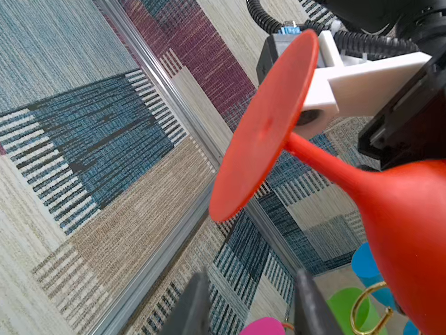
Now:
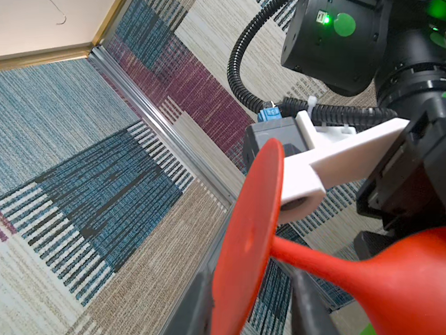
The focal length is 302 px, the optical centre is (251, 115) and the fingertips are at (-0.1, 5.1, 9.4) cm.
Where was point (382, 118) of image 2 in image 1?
[406, 50]
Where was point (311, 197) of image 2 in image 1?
[324, 112]
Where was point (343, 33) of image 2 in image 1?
out of view
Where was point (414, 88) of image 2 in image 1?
[439, 30]
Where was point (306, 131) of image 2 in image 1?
[328, 49]
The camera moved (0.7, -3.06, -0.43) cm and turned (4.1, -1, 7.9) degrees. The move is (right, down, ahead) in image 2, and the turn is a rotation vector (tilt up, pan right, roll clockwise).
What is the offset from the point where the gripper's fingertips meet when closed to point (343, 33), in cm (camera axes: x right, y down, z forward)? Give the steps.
Match in image 1: out of view, so can't triangulate
Depth by eye ≈ 20.2 cm
Right of the camera ≈ 6.2 cm
Down from the camera ≈ -5.1 cm
From the fingertips = (right, down, depth) − fingertips = (6.2, -5.1, 20.2) − (-0.1, 5.1, 9.4) = (6.3, -10.2, 10.8) cm
Between the fingers? no
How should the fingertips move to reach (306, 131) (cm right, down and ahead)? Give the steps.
Match in image 1: (328, 49)
Lens distortion: small, but non-square pixels can throw off triangulation
Depth by eye ≈ 16.2 cm
Right of the camera = (x − centre x) × depth ÷ focal length = (306 − 251) × 16.2 ÷ 302 = 3.0 cm
Down from the camera = (y − centre y) × depth ÷ focal length = (131 − 115) × 16.2 ÷ 302 = 0.9 cm
From the fingertips = (right, down, depth) − fingertips = (3.0, 0.9, 16.2) − (-0.1, 5.1, 9.4) = (3.1, -4.2, 6.8) cm
Between the fingers? no
